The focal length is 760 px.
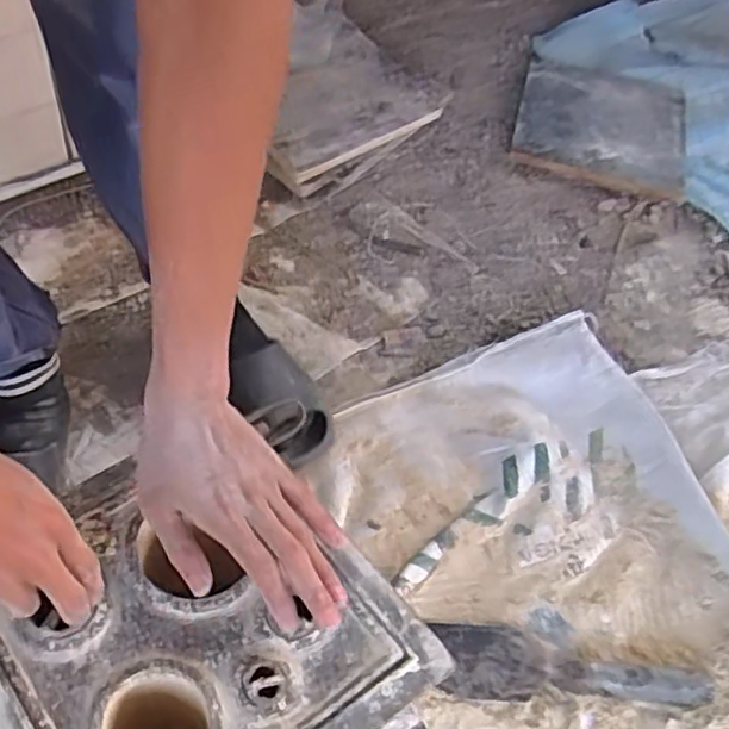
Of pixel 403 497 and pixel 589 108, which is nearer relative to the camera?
pixel 403 497

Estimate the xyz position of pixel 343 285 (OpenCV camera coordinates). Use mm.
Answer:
(-30, -95, 958)

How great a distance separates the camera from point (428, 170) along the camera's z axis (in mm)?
1104

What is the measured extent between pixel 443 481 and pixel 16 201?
65.0 centimetres

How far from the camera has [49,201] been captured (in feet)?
3.188

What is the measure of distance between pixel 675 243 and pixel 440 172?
32.5 centimetres

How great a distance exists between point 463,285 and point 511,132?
29.3cm

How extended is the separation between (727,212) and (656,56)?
0.344 meters

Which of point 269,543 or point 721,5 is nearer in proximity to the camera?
point 269,543

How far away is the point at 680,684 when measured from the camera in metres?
0.673

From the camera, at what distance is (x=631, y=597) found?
0.742 meters

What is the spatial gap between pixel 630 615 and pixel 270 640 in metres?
0.420

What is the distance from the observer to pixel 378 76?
1121 millimetres

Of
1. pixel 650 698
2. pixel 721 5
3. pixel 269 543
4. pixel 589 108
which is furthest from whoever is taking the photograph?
pixel 721 5

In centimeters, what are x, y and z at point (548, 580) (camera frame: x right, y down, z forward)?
(17.2, 20.9, 73.1)

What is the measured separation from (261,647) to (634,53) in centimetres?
118.1

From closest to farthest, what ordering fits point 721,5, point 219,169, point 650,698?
point 219,169 → point 650,698 → point 721,5

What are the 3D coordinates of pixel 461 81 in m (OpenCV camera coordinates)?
(0.139, -0.422, 1.218)

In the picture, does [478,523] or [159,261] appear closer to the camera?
[159,261]

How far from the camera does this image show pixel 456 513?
763 millimetres

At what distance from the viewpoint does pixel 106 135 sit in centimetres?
58.5

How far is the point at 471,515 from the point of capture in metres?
0.762

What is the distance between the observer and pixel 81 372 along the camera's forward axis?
824 millimetres
